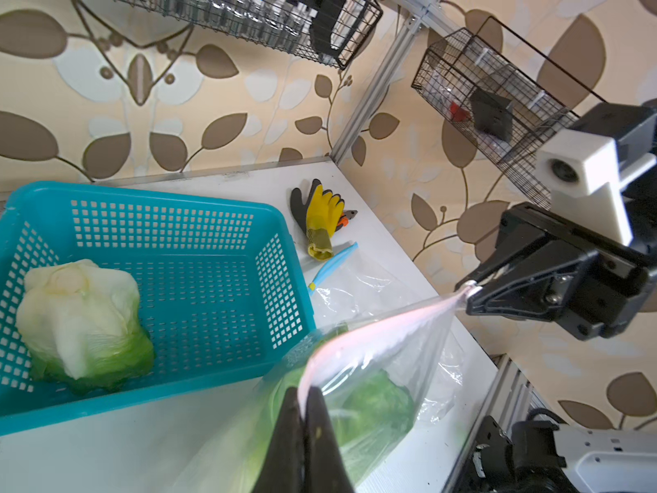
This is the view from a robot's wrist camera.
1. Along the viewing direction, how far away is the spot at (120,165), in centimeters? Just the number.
47.2
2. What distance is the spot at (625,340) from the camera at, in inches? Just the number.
24.3
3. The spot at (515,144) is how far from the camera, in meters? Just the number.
0.569
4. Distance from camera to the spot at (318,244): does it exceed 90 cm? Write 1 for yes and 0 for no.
0
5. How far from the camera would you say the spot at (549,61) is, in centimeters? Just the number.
57.6
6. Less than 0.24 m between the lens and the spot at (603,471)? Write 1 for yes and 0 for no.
0
